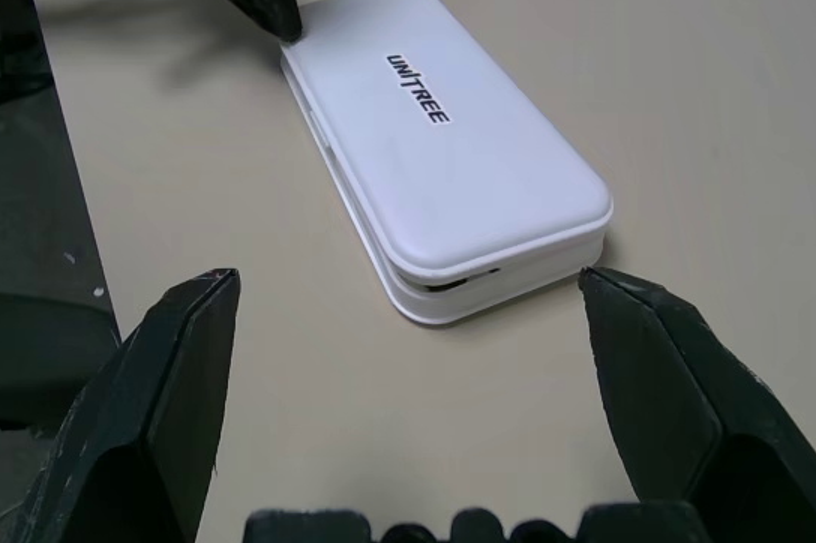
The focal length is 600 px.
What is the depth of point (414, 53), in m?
0.276
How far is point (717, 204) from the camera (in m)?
0.235
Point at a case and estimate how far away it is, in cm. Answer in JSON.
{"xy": [474, 207], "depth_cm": 21.1}
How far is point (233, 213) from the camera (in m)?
0.254
